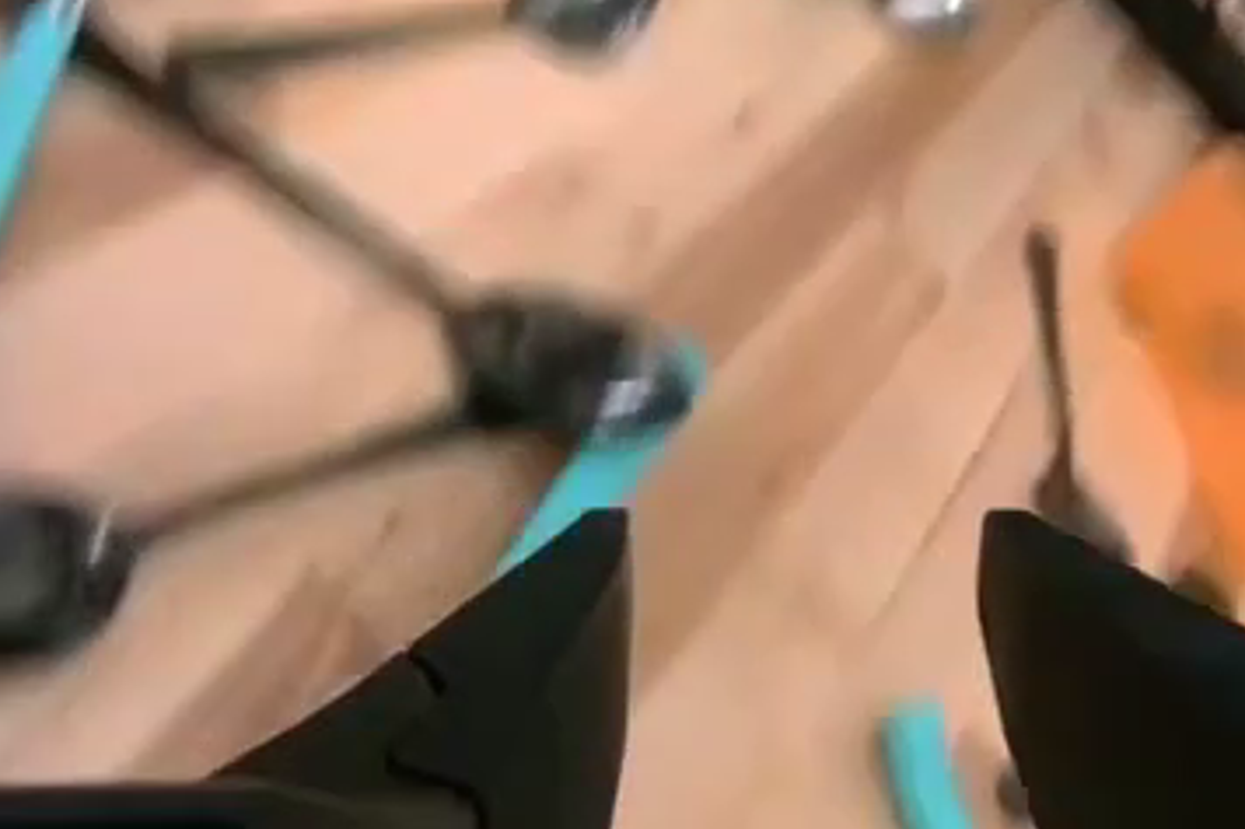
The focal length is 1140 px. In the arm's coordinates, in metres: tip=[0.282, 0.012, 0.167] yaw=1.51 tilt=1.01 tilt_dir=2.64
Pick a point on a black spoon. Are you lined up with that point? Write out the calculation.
Black spoon: pixel (578, 1)
Where the gripper would land if it went straight down: (287, 811)
Gap right in the image ≈ 0.047 m
Gap up in the image ≈ 0.256 m
Image right, in the arm's axes = (cos(yaw), sin(yaw)) = (cos(1.51), sin(1.51)) = (0.061, 0.998)
Image up, in the arm's axes = (-sin(yaw), cos(yaw)) = (-0.998, 0.061)
Move = gap right × image right + gap up × image up = 0.047 × (0.061, 0.998) + 0.256 × (-0.998, 0.061) = (-0.253, 0.063) m
Target = tip + move = (0.282, 0.012) + (-0.253, 0.063) = (0.029, 0.075) m
Length of the move = √((-0.253)² + 0.063²) = 0.261 m
Lined up (within 0.02 m)? 0.261 ≥ 0.02, so no
